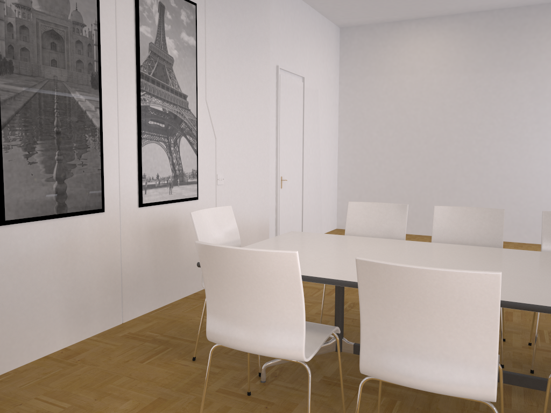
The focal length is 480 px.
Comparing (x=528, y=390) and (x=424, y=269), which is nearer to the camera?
(x=424, y=269)

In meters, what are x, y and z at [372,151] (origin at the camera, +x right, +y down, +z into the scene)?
(1.66, -0.76, 8.14)

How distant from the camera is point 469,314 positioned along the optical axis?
1578 millimetres

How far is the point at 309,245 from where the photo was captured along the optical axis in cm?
303

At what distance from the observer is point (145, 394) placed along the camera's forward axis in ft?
8.43

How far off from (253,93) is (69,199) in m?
2.69

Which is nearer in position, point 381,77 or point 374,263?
point 374,263

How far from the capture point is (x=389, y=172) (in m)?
8.05

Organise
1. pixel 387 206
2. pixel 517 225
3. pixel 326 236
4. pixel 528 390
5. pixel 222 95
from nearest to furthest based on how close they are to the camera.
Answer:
1. pixel 528 390
2. pixel 326 236
3. pixel 387 206
4. pixel 222 95
5. pixel 517 225

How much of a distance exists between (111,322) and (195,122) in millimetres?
1868

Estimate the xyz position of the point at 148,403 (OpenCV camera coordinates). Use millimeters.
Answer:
(-663, 1077, 2486)

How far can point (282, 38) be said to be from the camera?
627cm

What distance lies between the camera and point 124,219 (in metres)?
3.63

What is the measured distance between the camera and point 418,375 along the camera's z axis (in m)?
1.68

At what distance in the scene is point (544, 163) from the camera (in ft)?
23.0

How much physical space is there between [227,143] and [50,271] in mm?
2303

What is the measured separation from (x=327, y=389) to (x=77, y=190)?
2044mm

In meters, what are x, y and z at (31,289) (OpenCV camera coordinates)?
(-1.51, 0.58, 2.95)

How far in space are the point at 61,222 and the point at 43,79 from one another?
36.0 inches

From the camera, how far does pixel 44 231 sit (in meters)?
3.02

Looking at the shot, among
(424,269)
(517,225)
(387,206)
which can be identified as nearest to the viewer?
(424,269)

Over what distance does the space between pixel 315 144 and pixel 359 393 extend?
584cm

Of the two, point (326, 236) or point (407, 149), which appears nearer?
point (326, 236)
